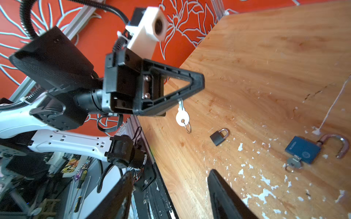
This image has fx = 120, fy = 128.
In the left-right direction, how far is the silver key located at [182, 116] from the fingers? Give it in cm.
right: 1.5
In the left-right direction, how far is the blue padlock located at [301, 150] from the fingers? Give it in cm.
right: 25.1
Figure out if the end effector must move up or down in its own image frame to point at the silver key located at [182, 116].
up
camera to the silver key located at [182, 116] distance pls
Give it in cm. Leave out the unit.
14.6
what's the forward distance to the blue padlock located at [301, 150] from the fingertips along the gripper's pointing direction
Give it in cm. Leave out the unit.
11.0
